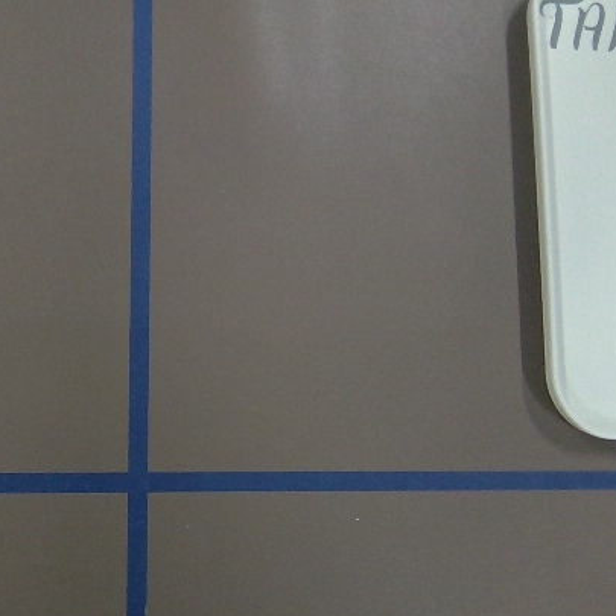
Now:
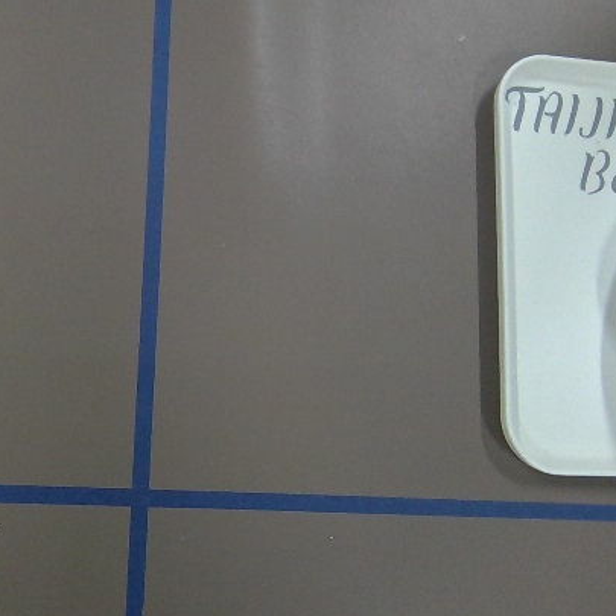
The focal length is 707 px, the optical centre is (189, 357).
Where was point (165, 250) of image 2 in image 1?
[156, 198]
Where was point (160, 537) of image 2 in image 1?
[162, 526]
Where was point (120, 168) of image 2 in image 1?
[101, 106]
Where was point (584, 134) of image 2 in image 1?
out of view
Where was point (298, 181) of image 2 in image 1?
[306, 114]
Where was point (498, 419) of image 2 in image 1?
[543, 379]
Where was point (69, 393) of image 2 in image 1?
[52, 366]
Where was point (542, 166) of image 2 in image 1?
[584, 88]
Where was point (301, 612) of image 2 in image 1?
[326, 604]
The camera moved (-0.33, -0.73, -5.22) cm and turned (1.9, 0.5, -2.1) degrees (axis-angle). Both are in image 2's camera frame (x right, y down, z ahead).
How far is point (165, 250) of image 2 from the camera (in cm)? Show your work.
In image 1: (156, 198)
Lens distortion: small
Without the rotation = (156, 198) rotated by (-1.9, -0.5, 2.1) degrees = (155, 221)
Parallax in y = 221 - 250 = -29 px
Pixels from centre = 221 - 357 = -136 px
Depth = (focal length · move down - pixels from centre · move ahead) / parallax = (707 · (-0.73) - (-136) · (-5.22)) / (-29) = (-516.11 - 709.92) / (-29) = -1226.03 / (-29) = 42.3 cm
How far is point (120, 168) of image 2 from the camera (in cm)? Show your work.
In image 1: (101, 106)
Lens distortion: small
Without the rotation = (101, 106) rotated by (-1.9, -0.5, 2.1) degrees = (104, 129)
Parallax in y = 129 - 168 = -39 px
Pixels from centre = 129 - 357 = -228 px
Depth = (focal length · move down - pixels from centre · move ahead) / parallax = (707 · (-0.73) - (-228) · (-5.22)) / (-39) = (-516.11 - 1190.16) / (-39) = -1706.27 / (-39) = 43.8 cm
